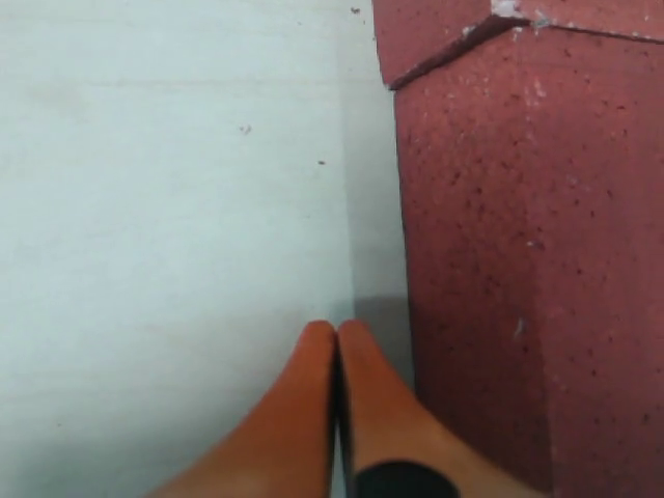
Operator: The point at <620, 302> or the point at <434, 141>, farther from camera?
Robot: point at <434, 141>
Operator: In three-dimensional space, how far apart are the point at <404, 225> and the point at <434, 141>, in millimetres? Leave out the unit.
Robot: 28
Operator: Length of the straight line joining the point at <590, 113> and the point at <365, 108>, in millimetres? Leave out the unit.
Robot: 59
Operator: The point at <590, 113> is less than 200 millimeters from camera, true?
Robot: Yes.
